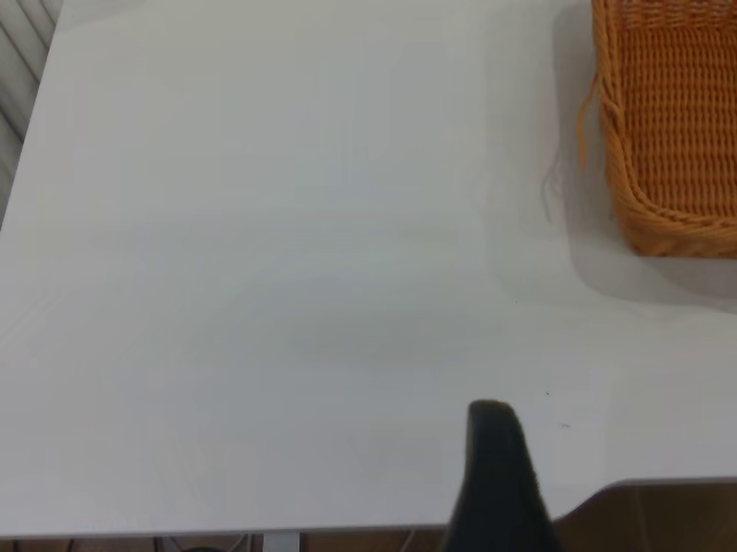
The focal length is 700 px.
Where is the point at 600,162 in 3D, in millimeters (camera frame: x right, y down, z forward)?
(181, -99, 573)

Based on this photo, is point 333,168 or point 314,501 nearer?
point 314,501

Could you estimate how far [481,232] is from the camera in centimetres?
54.7

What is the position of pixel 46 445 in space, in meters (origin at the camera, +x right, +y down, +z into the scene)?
(-0.223, 0.110, 0.483)

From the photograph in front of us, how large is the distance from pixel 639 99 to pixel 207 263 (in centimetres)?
37.1

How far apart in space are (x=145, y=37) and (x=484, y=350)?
0.43 meters

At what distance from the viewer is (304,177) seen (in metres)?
0.58

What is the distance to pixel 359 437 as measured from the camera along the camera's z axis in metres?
0.48

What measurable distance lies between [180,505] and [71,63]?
1.365 ft

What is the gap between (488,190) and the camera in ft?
1.85

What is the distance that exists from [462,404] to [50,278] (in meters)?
0.32

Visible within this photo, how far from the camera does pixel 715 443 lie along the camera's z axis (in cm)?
46.9

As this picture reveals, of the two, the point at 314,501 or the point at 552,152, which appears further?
the point at 552,152

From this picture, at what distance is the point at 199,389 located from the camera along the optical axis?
49.7cm

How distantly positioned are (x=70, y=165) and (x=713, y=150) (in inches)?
20.34

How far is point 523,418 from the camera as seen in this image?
0.48m

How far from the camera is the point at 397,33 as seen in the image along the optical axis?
0.65 metres

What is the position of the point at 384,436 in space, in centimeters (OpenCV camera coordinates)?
(0.5, 10.3, 47.7)

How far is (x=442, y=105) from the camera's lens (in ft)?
1.99

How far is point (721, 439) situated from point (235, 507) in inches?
12.64
